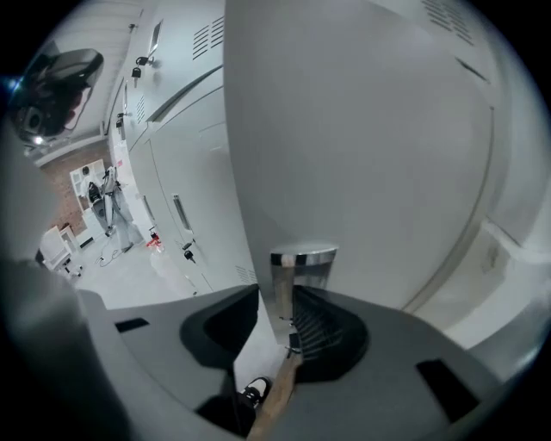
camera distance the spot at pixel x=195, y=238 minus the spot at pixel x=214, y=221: 7.4 cm
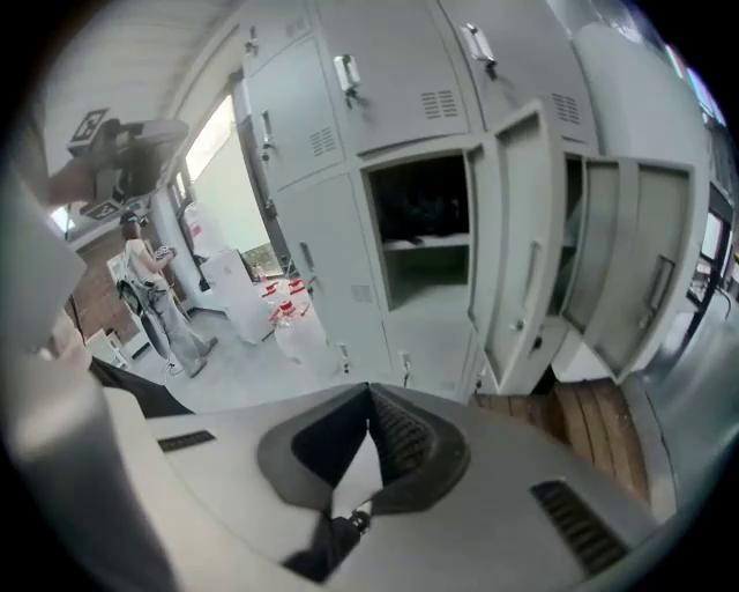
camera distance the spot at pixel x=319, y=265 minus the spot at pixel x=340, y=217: 11.2 cm
